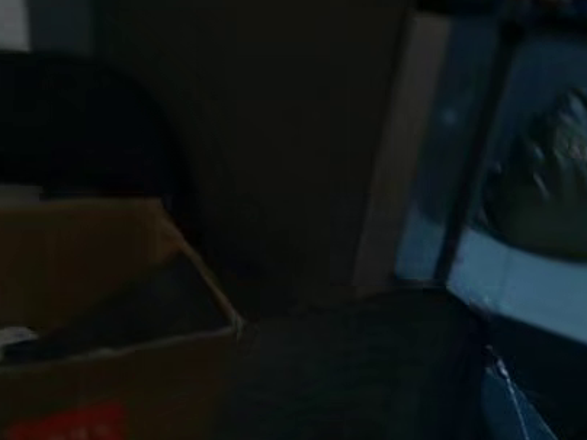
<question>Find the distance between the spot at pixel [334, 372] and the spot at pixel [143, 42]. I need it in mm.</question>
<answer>939 mm</answer>
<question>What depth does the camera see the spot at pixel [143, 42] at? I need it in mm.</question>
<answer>932 mm</answer>
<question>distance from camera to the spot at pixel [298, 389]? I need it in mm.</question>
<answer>68 mm</answer>
